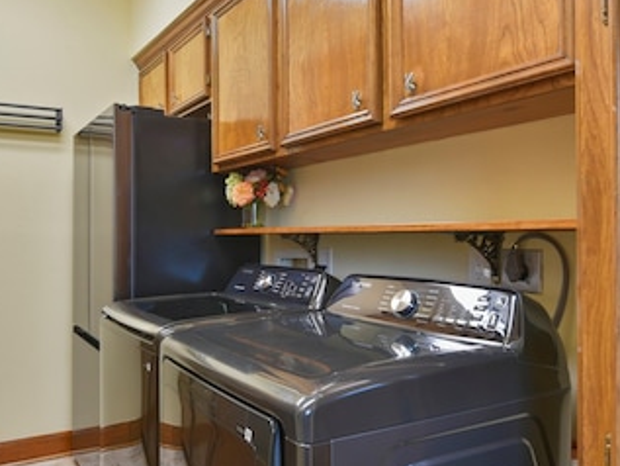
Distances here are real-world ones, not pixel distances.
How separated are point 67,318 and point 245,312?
1.81 metres

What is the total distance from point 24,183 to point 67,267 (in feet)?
1.77

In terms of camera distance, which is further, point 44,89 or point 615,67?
point 44,89

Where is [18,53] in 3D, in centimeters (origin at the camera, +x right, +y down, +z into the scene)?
(-165, -101, 295)

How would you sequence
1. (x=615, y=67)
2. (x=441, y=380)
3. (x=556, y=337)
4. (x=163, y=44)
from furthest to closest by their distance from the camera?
(x=163, y=44)
(x=556, y=337)
(x=441, y=380)
(x=615, y=67)

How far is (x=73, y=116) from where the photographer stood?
3.13 meters

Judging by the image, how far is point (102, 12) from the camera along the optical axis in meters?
3.22

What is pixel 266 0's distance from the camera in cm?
201

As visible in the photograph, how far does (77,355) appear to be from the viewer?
9.62 ft

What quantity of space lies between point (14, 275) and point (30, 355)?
0.47 meters

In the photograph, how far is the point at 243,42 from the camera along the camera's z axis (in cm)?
215

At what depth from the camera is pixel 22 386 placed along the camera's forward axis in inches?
117

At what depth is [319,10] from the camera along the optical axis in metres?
1.75

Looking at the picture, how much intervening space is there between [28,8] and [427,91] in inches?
104

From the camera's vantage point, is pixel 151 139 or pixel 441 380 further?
pixel 151 139

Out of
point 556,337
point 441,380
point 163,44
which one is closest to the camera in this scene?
point 441,380

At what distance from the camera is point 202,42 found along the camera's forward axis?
2519 mm

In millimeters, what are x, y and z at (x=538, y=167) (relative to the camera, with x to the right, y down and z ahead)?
(562, -165, 1496)

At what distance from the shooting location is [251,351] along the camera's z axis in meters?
1.22

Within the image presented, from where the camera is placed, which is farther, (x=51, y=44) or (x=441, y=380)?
(x=51, y=44)

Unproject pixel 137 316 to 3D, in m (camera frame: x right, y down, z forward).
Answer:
(-0.56, 0.27, 1.71)

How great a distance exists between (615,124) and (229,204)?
1.77 metres

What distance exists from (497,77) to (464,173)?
451 mm
